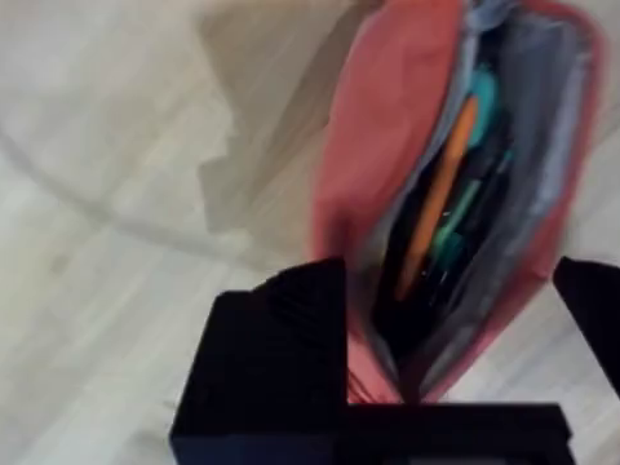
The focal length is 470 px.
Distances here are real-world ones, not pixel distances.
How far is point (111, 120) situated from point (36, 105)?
1.27 inches

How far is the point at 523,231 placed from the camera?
0.193 meters

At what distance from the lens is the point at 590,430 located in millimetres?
389

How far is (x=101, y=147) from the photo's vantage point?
0.794ft

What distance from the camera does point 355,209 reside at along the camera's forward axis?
216 millimetres

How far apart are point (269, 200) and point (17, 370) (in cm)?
18.0

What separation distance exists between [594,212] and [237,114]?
9.35 inches

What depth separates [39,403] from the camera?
0.300m

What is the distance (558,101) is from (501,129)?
38mm

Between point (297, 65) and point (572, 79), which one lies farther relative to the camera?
point (297, 65)

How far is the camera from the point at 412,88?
18.1 cm

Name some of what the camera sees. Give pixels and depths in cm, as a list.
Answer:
- bag (368,154): 20.1 cm
- orange pen (443,175): 22.4 cm

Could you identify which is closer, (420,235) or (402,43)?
(402,43)

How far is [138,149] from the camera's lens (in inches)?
9.63

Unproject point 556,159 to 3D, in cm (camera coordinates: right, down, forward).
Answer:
(9.8, -2.9, 18.0)

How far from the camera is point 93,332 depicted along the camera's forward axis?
0.936 feet

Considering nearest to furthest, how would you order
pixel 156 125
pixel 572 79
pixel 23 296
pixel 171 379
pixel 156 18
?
pixel 572 79 → pixel 156 18 → pixel 156 125 → pixel 23 296 → pixel 171 379

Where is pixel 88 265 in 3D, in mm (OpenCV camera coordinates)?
(-121, 18, 267)
